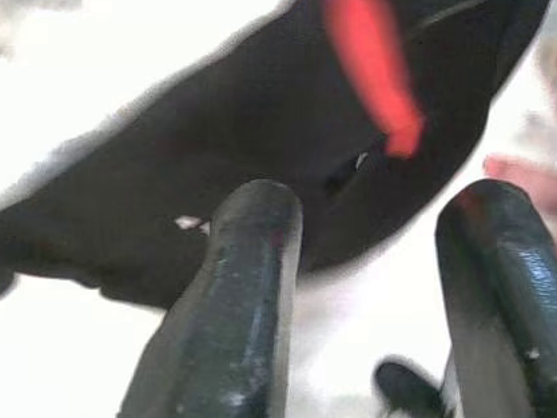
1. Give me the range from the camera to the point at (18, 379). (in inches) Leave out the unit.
28.7
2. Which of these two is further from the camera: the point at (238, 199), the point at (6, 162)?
point at (6, 162)
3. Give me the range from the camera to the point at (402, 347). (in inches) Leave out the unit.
31.6
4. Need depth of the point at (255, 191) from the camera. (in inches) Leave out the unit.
4.1
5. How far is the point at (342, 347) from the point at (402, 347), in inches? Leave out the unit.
3.7
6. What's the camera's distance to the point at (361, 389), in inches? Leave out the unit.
30.2
